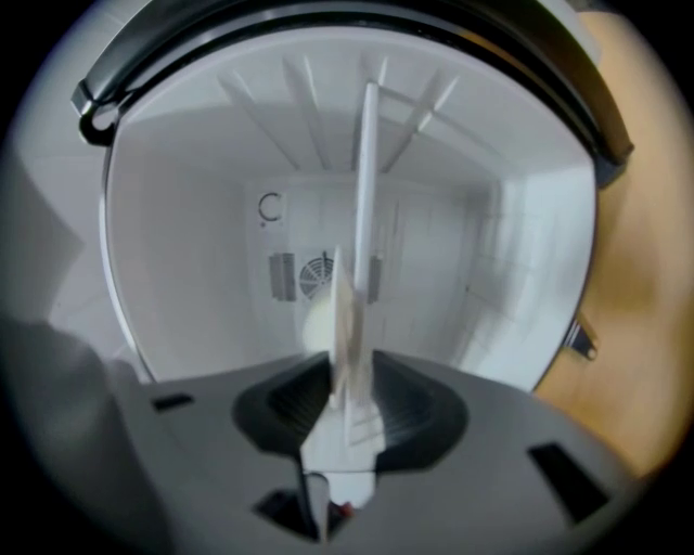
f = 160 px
How far is the point at (465,275) to the point at (482,261) (mm)? Number only. Answer: 44
Please report the distance between the lens and the point at (476,328). Give it in mm. Number only. Answer: 215
Distance of the point at (465,275) from the lens (mm)? Number only. Answer: 252
i need the depth for the point at (423,131)
Give it in mm. Number only. Answer: 100
What is the true 3D distance from the point at (476,328) to the point at (347,205) (mm)? Number only. Answer: 284
Is the point at (208,365) or is the point at (297,333) the farther one from the camera? Answer: point at (297,333)
